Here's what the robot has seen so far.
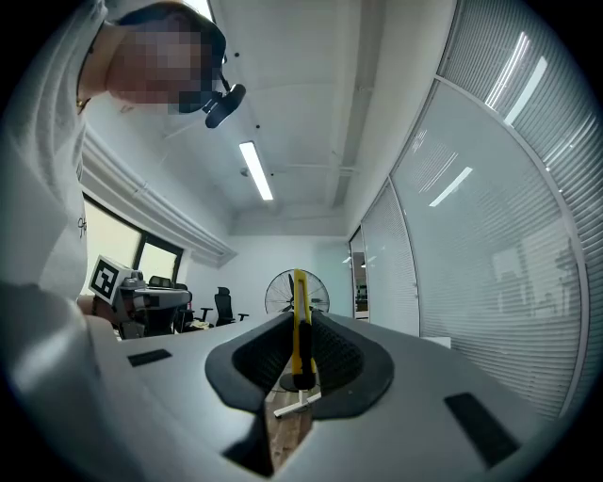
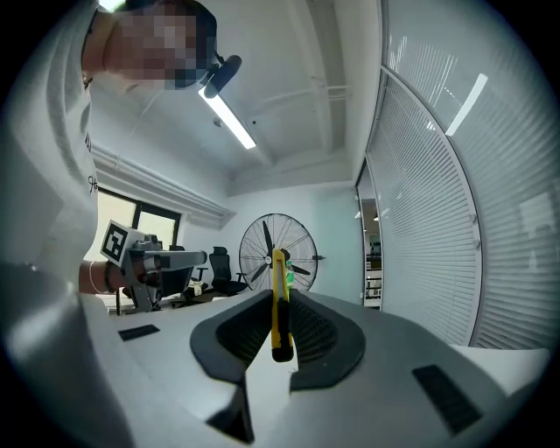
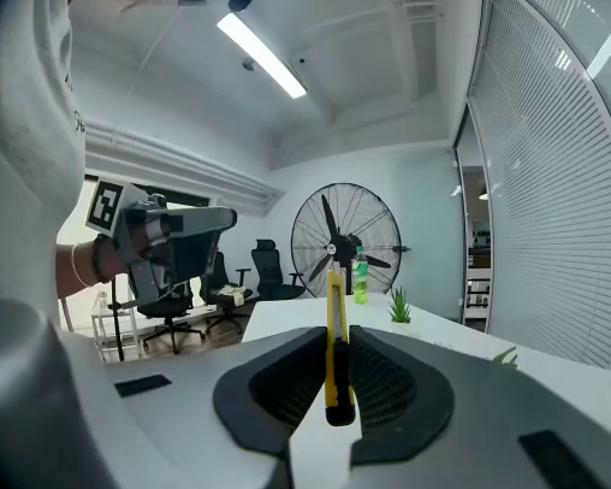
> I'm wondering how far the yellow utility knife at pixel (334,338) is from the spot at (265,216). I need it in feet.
11.6 ft
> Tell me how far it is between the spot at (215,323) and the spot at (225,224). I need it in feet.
8.4 ft
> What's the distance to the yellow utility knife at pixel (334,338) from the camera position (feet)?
0.3 ft
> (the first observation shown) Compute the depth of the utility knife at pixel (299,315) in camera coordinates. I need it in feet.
0.3 ft
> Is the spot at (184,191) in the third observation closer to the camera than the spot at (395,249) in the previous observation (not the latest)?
No
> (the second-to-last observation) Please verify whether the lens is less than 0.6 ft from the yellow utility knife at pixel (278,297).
Yes
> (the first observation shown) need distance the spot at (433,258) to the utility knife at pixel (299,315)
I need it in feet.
4.0 ft
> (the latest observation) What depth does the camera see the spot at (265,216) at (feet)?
11.5 ft
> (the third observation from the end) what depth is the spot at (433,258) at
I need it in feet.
2.8 ft
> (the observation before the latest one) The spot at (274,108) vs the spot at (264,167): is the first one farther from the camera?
No
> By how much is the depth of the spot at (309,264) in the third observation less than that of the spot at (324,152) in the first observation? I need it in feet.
3.7 ft
